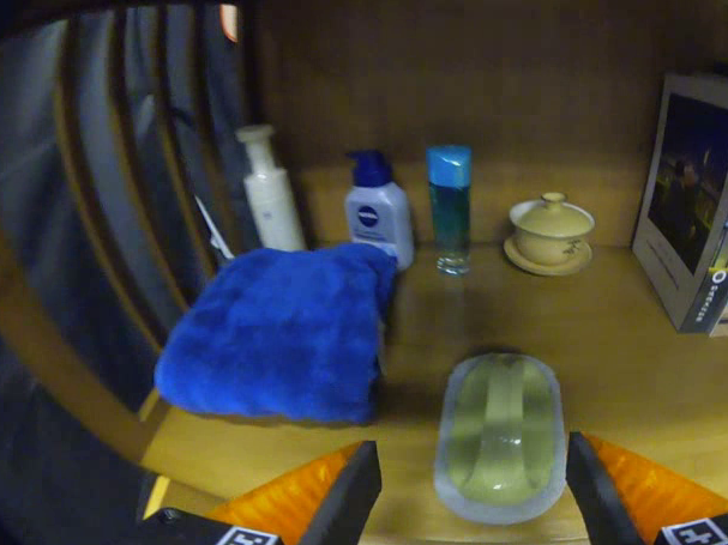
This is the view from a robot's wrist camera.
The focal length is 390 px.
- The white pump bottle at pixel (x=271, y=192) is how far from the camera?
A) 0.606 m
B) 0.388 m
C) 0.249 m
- B
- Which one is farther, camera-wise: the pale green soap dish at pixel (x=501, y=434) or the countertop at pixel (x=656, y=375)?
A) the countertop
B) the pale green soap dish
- A
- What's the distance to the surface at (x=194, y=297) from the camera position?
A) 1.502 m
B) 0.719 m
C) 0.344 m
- C
